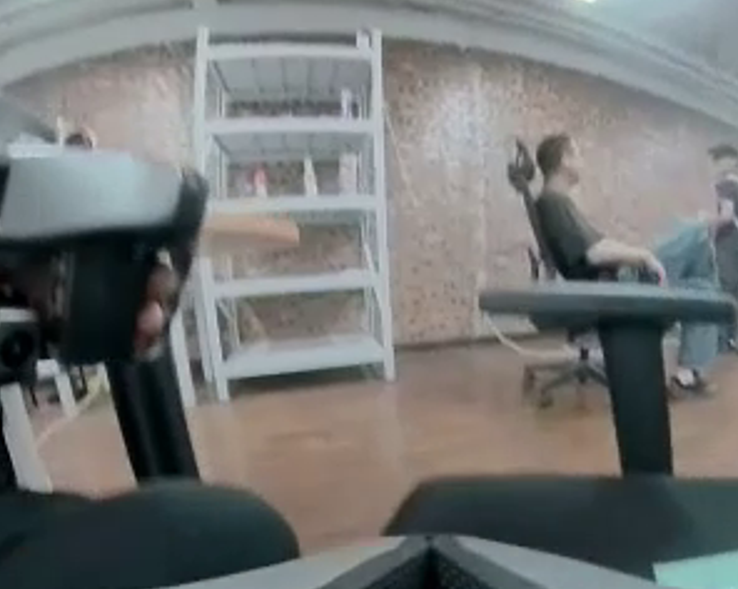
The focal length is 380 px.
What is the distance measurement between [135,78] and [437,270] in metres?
2.532

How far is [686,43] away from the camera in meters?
2.551

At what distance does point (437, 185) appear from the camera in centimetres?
267.1

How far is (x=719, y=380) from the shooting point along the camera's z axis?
1472 millimetres

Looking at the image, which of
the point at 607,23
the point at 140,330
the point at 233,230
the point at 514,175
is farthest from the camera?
the point at 607,23

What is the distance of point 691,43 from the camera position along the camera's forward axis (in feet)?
8.296

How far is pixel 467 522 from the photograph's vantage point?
0.257 metres

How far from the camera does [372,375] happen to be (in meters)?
2.182

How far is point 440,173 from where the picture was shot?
2668 millimetres

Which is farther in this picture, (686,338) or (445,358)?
(445,358)

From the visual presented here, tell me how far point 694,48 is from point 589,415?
12.914 ft

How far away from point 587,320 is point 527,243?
2.724 meters

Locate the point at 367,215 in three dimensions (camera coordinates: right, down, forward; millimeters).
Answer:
(-15, -537, 2584)

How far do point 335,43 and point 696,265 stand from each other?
266.9cm

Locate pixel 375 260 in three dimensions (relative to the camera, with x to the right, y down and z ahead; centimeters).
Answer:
(3.9, -23.3, 261.3)

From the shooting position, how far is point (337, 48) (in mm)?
1943

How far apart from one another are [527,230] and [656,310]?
274.1 centimetres

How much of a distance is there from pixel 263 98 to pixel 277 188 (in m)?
0.630

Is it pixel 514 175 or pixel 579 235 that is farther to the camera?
pixel 514 175

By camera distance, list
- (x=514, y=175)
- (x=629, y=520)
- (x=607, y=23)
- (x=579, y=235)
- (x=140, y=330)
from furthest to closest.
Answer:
(x=607, y=23)
(x=514, y=175)
(x=579, y=235)
(x=629, y=520)
(x=140, y=330)

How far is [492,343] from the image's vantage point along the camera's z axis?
2.764 meters

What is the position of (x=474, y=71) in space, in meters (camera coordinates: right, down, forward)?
(0.755, -1.737, 2.643)

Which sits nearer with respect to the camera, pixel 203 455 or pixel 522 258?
pixel 203 455
